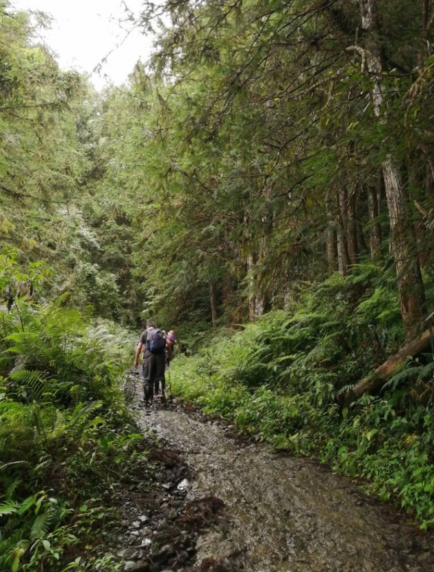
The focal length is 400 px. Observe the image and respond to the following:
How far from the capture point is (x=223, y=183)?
8.51 m

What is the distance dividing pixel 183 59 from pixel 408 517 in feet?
24.6

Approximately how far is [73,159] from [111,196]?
23.7 ft

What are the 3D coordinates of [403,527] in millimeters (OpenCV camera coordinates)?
(2076, 2686, 4595)

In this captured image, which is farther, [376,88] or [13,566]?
[376,88]

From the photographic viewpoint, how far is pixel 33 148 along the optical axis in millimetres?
13066

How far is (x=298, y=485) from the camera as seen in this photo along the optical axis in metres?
5.63

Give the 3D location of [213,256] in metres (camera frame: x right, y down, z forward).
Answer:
(-0.09, -0.75, 10.21)

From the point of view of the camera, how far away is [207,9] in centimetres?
649

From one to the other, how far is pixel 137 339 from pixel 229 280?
6140mm

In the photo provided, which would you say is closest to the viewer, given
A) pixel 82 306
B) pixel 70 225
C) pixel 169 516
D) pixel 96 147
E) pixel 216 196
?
pixel 169 516

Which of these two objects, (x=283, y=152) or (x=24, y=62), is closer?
(x=283, y=152)

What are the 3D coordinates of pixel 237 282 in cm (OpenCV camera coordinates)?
(97, -20, 1972)

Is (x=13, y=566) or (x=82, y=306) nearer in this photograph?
(x=13, y=566)

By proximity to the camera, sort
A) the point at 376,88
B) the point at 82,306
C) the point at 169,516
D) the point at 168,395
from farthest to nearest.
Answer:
the point at 82,306, the point at 168,395, the point at 376,88, the point at 169,516

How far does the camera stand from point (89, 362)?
7.07 m

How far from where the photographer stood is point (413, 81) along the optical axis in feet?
13.3

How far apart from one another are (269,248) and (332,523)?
13.4ft

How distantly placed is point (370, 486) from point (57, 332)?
5.26 m

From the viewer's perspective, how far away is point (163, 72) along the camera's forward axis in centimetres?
694

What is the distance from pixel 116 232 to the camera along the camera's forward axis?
1106 inches

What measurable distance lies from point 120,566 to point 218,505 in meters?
1.54

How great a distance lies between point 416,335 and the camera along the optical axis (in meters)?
5.42
